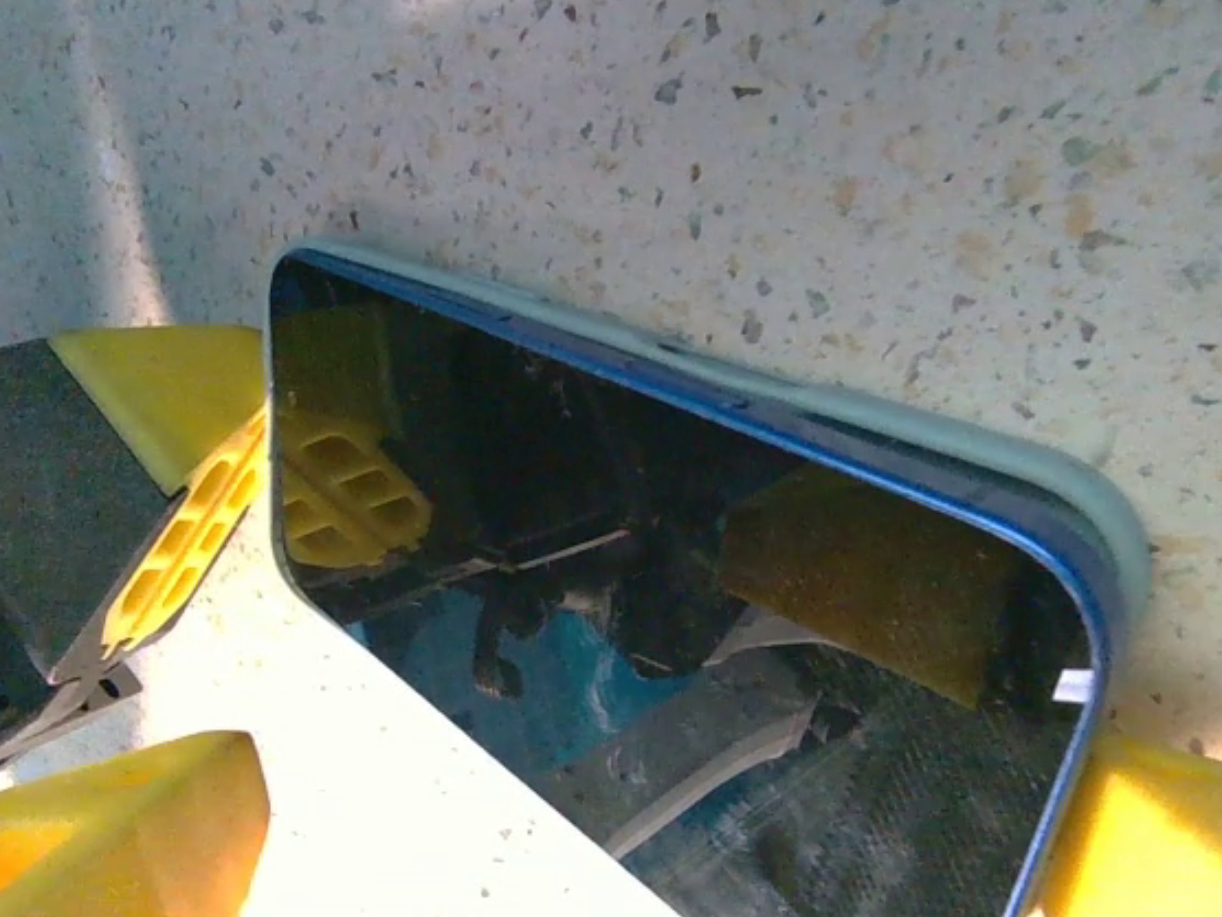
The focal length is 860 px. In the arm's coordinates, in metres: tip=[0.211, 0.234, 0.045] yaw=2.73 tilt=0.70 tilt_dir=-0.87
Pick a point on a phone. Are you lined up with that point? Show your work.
Phone: at (792, 634)
Going straight down, the gripper lands at: (761, 690)
Error right in the image ≈ 0.005 m
Error up in the image ≈ 0.010 m
Image right, in the arm's axes = (cos(yaw), sin(yaw)) = (cos(2.73), sin(2.73)) = (-0.916, 0.400)
Image up, in the arm's axes = (-sin(yaw), cos(yaw)) = (-0.400, -0.916)
Move = error right * image right + error up * image up = 0.005 * (-0.916, 0.400) + 0.010 * (-0.400, -0.916) = (-0.009, -0.007) m
New position = tip + move = (0.211, 0.234) + (-0.009, -0.007) = (0.202, 0.227) m
Length of the move = sqrt((-0.009)^2 + (-0.007)^2) = 0.011 m
Lined up (within 0.02 m)? 0.011 < 0.02, so yes
